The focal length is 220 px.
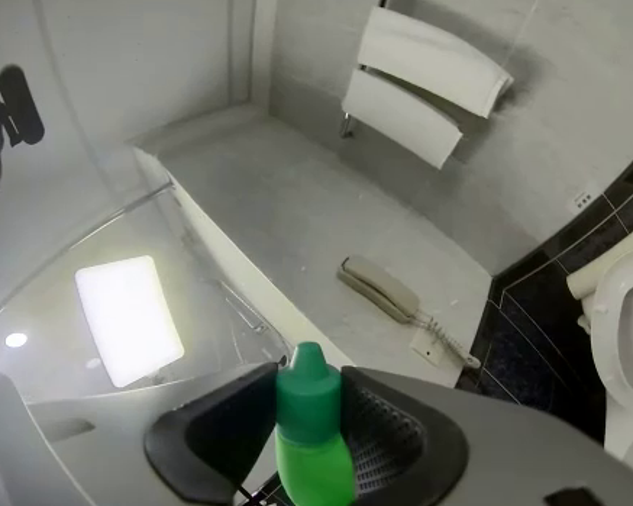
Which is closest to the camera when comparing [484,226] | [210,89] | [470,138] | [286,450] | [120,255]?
[286,450]

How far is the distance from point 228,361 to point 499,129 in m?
1.258

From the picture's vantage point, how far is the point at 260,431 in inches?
3.23

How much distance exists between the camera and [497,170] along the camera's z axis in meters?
0.502

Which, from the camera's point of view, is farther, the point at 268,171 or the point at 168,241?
the point at 168,241

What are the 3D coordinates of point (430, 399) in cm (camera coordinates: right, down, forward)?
(4.1, 5.2, 6.5)

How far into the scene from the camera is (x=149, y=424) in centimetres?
4.2

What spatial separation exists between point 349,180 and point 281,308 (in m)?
0.515

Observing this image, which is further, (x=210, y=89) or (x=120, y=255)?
(x=120, y=255)

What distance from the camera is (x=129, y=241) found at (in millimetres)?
866

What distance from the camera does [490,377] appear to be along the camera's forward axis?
483 mm

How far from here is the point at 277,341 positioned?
883 mm

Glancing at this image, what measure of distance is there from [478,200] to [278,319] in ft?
2.448

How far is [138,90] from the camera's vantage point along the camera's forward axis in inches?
20.05

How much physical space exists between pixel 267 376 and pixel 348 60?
86.4cm

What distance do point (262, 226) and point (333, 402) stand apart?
56.3 centimetres

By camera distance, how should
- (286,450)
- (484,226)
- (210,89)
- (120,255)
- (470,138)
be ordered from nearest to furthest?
(286,450) → (470,138) → (484,226) → (210,89) → (120,255)

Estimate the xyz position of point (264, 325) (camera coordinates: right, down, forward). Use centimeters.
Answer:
(-22.5, 31.5, 91.0)

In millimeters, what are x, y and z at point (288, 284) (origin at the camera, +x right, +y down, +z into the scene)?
(-67, 78, 530)

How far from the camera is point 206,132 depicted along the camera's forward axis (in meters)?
0.795

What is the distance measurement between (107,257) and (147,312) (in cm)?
48.7

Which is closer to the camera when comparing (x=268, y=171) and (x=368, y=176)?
(x=268, y=171)

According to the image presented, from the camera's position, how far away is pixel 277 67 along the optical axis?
2.522 feet
